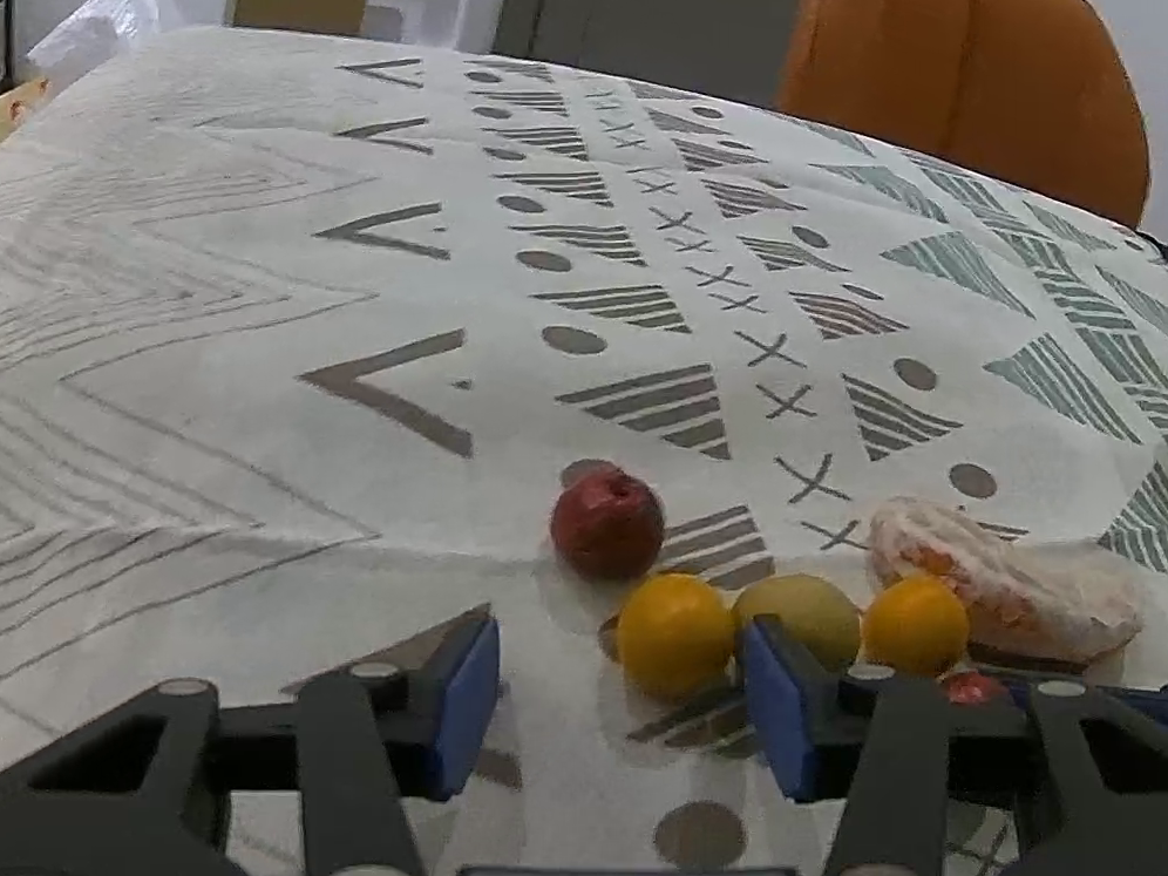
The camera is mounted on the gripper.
Input: Checking: how far is the yellowish round fruit at pixel column 807, row 604 from my camera right now in centimetres? A rough figure will do. Say it as you would aloud.
Output: eighteen centimetres
Input: Give the 3D distance separating the yellowish round fruit at pixel column 807, row 604 and the small round orange citrus fruit at pixel column 677, row 630. Measure in centimetres. A rough figure will do. Say it as you would aloud.
Output: three centimetres
Input: Test: the small round orange citrus fruit at pixel column 677, row 630 width greater than 3.9 centimetres? (yes/no)
Output: no
Input: check: width of the red apple at pixel column 605, row 524 < 4 centimetres? (yes/no)
Output: yes
